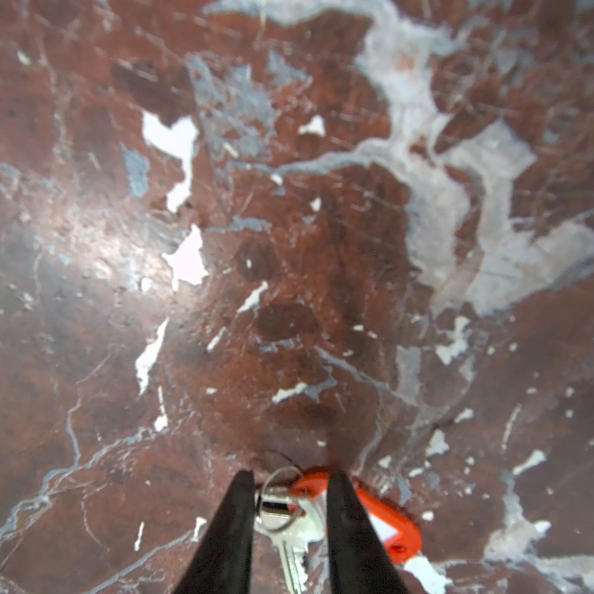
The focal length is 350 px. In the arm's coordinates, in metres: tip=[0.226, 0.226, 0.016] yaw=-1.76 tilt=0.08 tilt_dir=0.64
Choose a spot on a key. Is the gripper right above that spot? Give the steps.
Key: at (304, 531)
Spot straight below the gripper: (284, 459)
Offset right in the image ≈ 0.006 m
Offset up in the image ≈ -0.022 m
Image right, in the arm's axes = (cos(yaw), sin(yaw)) = (cos(-1.76), sin(-1.76)) = (-0.188, -0.982)
Image up, in the arm's axes = (-sin(yaw), cos(yaw)) = (0.982, -0.188)
Move = offset right × image right + offset up × image up = 0.006 × (-0.188, -0.982) + (-0.022) × (0.982, -0.188) = (-0.023, -0.002) m
New position = tip + move = (0.226, 0.226) + (-0.023, -0.002) = (0.203, 0.224) m
Distance to move = √((-0.023)² + (-0.002)²) = 0.023 m
Lined up (within 0.02 m)? 0.023 ≥ 0.02, so no
